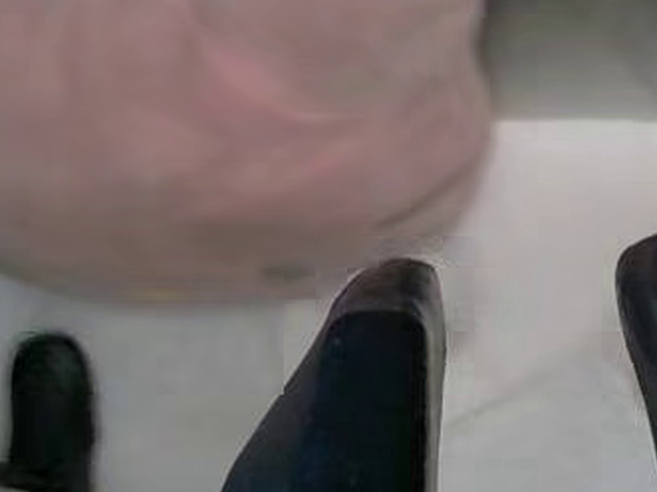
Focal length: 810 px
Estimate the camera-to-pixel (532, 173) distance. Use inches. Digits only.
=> 25.7
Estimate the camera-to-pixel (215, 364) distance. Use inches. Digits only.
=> 26.7
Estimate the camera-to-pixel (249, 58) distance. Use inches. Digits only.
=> 14.5
